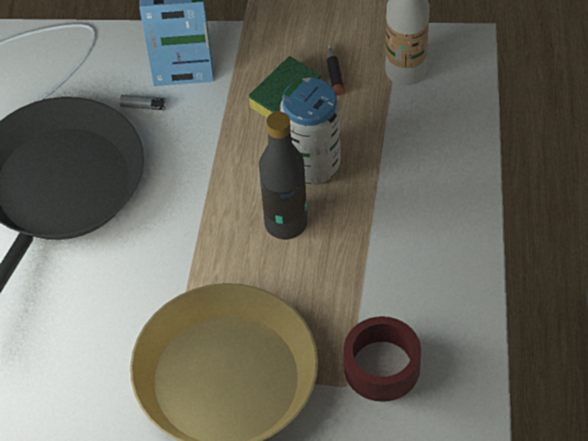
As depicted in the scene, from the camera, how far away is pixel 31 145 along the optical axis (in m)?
2.246

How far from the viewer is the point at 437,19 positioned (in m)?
3.408

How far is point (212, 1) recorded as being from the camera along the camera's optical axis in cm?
346.1

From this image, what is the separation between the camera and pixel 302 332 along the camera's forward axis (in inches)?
79.67

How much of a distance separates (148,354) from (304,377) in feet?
0.675

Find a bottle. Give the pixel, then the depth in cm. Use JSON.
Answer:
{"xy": [282, 181], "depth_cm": 203.0}

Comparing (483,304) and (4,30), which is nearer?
(483,304)

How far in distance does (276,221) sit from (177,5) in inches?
13.05

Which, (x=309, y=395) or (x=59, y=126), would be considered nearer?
(x=309, y=395)

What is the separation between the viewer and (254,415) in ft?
6.549

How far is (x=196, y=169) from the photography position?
2.217 metres

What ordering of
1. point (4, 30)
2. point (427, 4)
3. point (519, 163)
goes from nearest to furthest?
point (427, 4) → point (4, 30) → point (519, 163)

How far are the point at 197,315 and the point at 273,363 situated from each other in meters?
0.122

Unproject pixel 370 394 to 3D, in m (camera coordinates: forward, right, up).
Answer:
(1.994, 0.098, -0.222)

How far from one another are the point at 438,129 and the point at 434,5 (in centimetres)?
124.1

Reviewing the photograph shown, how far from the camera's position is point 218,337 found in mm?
2061

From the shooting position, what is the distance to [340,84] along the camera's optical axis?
2.271m

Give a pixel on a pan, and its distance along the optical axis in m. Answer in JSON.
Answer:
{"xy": [223, 365], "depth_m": 2.038}

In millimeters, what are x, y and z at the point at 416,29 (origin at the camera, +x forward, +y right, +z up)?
(2185, 171, 266)
